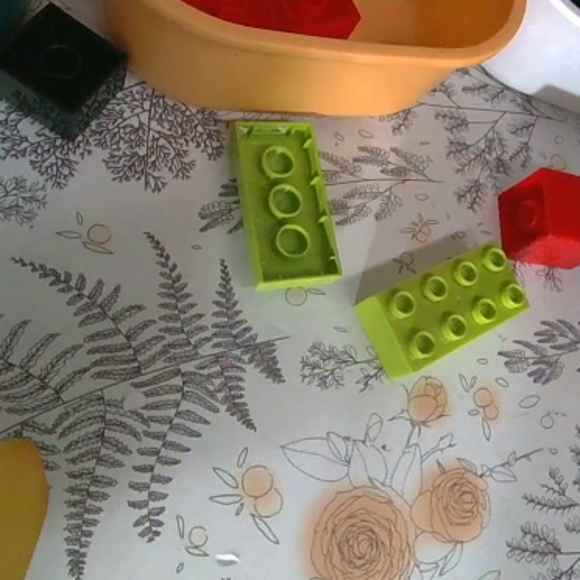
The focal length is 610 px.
<question>Between the narrow lime brick located at x=445, y=307 and the red lego located at x=558, y=214, which has the larger pixel column number, counting from the image's left edge: the red lego located at x=558, y=214 or the narrow lime brick located at x=445, y=307?</question>
<answer>the red lego</answer>
<question>When the narrow lime brick located at x=445, y=307 is pulled away from the red lego located at x=558, y=214, which side of the narrow lime brick located at x=445, y=307 goes first, left or right?</question>
<answer>left</answer>
<question>With y growing downward, would a filter keeping objects whose y is smaller than the y of the red lego located at x=558, y=214 keep the narrow lime brick located at x=445, y=307?</question>
<answer>no</answer>
<question>Were the photo printed and hung upside down on a wall, which of the narrow lime brick located at x=445, y=307 or the red lego located at x=558, y=214 would be seen nearer the floor?</question>
<answer>the red lego</answer>
